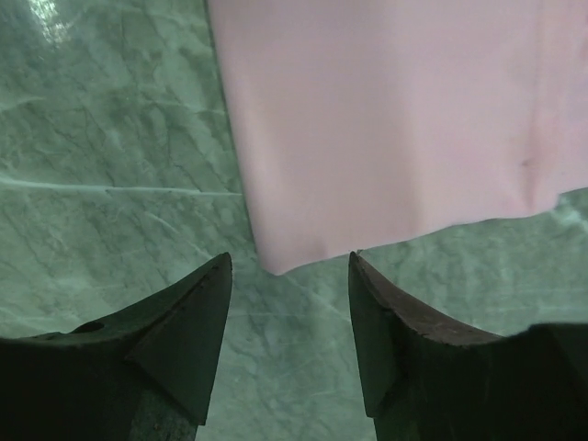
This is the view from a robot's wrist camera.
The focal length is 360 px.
Input: Tell me whether the jaws would still fall short of the pink fabric at 392,119 once pushed 100 mm along their axis. (Y/N)
Output: N
Input: How far is the pink fabric at 392,119 displaced sideways from the gripper fingers? No need to be exact. Tell me briefly.
Output: 53 mm to the right, approximately.
